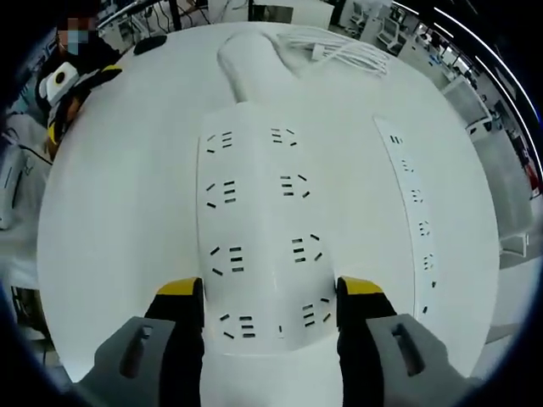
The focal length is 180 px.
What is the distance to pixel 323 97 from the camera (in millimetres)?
201

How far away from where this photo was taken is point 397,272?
0.139m

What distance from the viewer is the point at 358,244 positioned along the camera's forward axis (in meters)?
0.145

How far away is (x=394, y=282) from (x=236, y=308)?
0.154 metres

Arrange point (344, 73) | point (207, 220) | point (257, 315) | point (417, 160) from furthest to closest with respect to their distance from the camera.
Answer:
point (344, 73)
point (417, 160)
point (207, 220)
point (257, 315)

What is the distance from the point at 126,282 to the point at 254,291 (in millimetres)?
128

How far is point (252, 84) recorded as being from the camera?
19.6 centimetres

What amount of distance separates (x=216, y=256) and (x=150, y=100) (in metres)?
0.237

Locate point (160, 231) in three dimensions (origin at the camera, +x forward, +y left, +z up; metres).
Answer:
(0.133, 0.094, -0.024)

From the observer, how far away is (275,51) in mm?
240

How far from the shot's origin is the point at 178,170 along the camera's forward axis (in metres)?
0.152

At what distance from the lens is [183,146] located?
6.31 inches

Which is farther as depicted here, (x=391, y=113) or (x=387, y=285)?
(x=391, y=113)

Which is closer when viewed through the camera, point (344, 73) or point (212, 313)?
point (212, 313)

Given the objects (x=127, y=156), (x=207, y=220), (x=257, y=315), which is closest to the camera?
(x=257, y=315)

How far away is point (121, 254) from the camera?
121 millimetres

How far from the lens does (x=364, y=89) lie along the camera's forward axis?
226 mm

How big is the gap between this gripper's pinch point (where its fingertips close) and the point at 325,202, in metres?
0.072

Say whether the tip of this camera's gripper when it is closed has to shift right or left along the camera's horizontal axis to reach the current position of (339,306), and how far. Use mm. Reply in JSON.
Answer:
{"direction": "right", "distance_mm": 26}

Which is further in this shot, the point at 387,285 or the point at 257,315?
the point at 387,285

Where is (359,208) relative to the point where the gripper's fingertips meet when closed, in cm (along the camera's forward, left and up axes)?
(2.8, -7.3, 5.0)

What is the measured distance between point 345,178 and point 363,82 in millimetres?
223

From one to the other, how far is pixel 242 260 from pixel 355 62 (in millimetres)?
394

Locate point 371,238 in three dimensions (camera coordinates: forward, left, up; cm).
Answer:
(14.8, -9.5, -3.4)

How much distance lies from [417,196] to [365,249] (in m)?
0.116

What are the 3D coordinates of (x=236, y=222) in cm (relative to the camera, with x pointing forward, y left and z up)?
(10.8, 2.1, -1.2)

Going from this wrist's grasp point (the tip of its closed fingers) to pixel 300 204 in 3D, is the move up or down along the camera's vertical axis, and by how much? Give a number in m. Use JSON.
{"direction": "up", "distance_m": 0.054}
